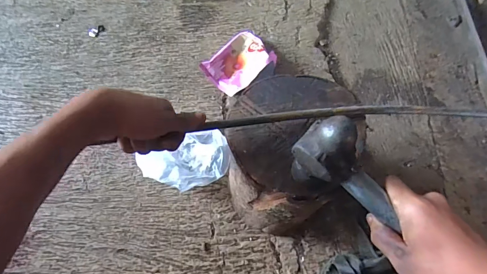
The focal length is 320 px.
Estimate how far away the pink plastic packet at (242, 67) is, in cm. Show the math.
Edges: (215, 85), (265, 46)
Physical span ≈ 14.3 cm
Span in the image = √((265 − 215)² + (85 − 46)²) = 63 px
Depth = focal length × physical span ÷ span in the image = 320 × 14.3 ÷ 63 = 72.6 cm
